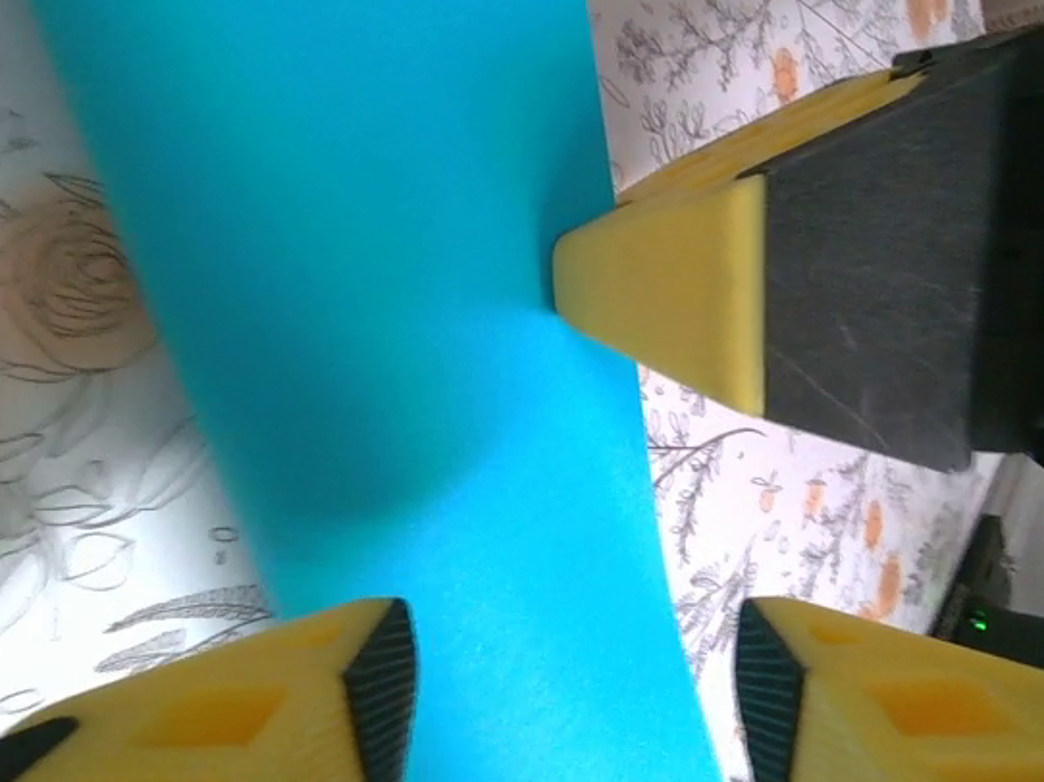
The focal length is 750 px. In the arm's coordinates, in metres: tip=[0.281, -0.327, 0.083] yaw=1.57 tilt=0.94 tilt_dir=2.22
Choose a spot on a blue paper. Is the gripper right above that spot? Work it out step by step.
Blue paper: pixel (334, 95)
Going straight down, the gripper lands at: (383, 580)
Gap right in the image: about -0.011 m
Gap up in the image: about 0.078 m
Image right, in the arm's axes = (cos(yaw), sin(yaw)) = (cos(1.57), sin(1.57)) = (0.001, 1.000)
Image up, in the arm's axes = (-sin(yaw), cos(yaw)) = (-1.000, 0.001)
Move = gap right * image right + gap up * image up = -0.011 * (0.001, 1.000) + 0.078 * (-1.000, 0.001) = (-0.078, -0.011) m
Goal = tip + move = (0.281, -0.327) + (-0.078, -0.011) = (0.203, -0.338) m
Distance to move = sqrt((-0.078)^2 + (-0.011)^2) = 0.079 m
Lined up (within 0.02 m)? 0.079 >= 0.02, so no
